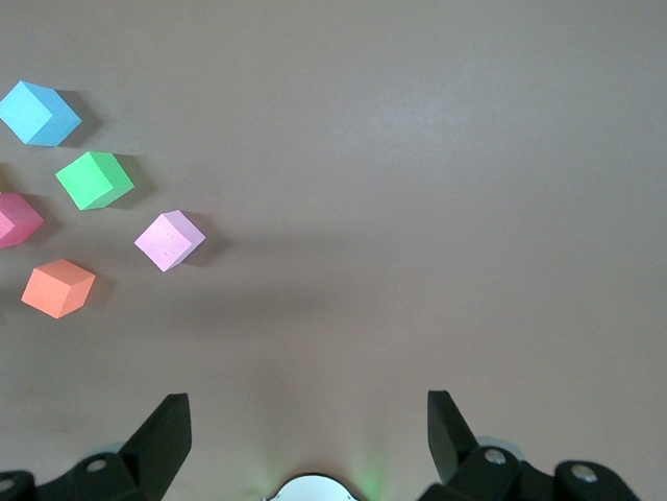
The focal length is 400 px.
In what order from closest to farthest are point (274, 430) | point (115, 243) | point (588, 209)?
point (588, 209), point (115, 243), point (274, 430)

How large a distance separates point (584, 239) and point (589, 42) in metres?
0.279

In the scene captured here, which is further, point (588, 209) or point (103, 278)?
point (103, 278)

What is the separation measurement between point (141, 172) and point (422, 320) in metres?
0.498

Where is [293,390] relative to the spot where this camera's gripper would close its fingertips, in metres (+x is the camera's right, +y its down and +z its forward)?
(-0.061, 0.174, 0.517)

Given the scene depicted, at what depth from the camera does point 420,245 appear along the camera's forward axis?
62.2 cm

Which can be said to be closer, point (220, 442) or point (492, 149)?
point (492, 149)

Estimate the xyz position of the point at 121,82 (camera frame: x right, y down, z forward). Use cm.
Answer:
(-31.9, -25.1, 59.3)

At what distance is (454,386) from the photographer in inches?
26.26

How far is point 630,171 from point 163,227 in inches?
26.91

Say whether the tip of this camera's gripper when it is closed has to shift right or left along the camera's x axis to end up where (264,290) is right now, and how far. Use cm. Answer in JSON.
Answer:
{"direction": "left", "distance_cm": 10.4}

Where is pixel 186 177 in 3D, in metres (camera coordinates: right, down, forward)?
(-0.230, -0.114, 0.617)

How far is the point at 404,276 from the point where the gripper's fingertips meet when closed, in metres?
0.485

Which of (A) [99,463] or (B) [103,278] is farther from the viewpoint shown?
(B) [103,278]

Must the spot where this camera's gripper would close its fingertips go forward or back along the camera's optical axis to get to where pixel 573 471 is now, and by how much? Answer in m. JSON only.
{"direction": "back", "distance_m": 0.067}

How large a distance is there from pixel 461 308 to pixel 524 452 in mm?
287

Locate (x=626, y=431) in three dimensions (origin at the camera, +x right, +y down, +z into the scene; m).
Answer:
(0.487, 0.300, 0.669)

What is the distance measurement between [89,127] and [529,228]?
27.07 inches

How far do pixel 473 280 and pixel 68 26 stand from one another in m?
0.711

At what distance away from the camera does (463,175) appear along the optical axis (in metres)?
0.599

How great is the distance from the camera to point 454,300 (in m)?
0.637

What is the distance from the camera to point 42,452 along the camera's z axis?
28.58 inches

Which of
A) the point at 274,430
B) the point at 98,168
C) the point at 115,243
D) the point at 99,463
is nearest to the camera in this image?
the point at 99,463

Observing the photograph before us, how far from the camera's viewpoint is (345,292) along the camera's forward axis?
0.643 meters

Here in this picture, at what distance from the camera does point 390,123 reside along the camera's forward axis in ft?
1.931

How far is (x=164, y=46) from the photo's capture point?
0.580m

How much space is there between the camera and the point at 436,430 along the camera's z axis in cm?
13.9
